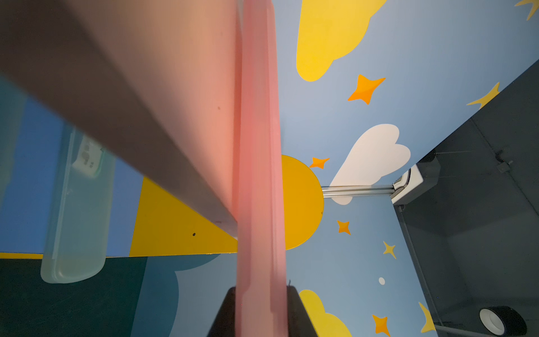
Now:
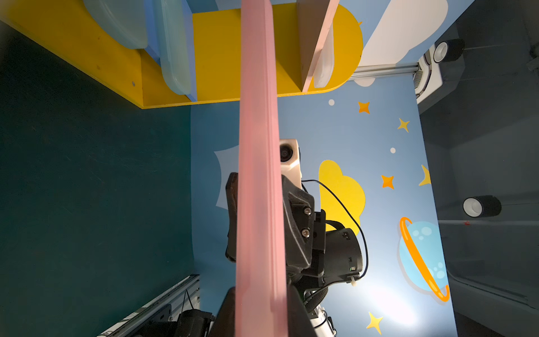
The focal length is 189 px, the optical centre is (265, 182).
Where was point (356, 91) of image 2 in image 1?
[335, 209]
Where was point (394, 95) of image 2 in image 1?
[375, 214]
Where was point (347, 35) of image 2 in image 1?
[306, 188]
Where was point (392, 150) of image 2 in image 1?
[381, 280]
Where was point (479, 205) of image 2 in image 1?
[498, 320]
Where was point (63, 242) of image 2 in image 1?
out of view
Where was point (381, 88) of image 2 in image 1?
[359, 207]
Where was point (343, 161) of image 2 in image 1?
[324, 293]
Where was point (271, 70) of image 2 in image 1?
moved
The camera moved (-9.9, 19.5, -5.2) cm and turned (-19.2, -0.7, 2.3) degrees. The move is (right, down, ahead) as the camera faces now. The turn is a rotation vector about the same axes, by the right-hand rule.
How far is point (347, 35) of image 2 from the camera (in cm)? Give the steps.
Match in image 1: (306, 188)
Lens distortion: small, but non-square pixels can throw off triangulation
Estimated depth ~ 43.5 cm
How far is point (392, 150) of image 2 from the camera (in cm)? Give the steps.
Match in image 1: (381, 280)
Lens distortion: small, but non-square pixels can throw off triangulation
Estimated depth ~ 76.7 cm
